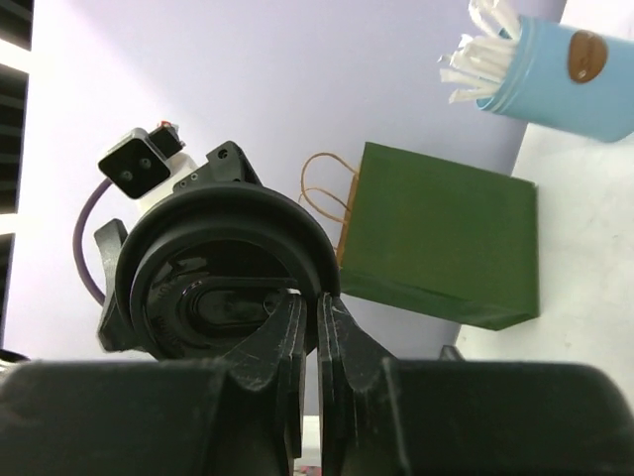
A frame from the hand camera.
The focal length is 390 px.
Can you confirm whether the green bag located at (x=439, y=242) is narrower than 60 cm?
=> yes
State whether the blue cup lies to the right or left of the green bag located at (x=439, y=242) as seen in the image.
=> right
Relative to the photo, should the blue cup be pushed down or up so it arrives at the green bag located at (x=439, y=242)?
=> down
